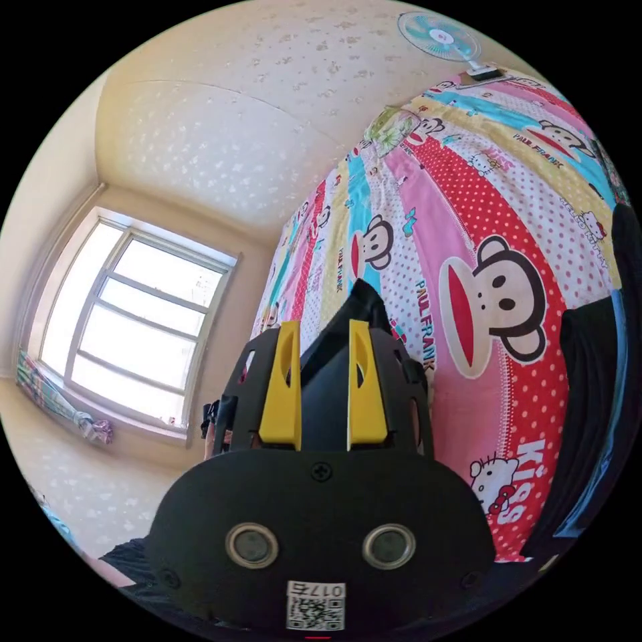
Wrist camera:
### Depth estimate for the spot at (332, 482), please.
1.6 inches.

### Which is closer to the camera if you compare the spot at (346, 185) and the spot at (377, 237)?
The spot at (377, 237).

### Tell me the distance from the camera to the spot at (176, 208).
53.2 inches.

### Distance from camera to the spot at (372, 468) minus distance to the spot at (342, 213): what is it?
-25.0 inches.

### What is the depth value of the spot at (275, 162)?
39.4 inches.

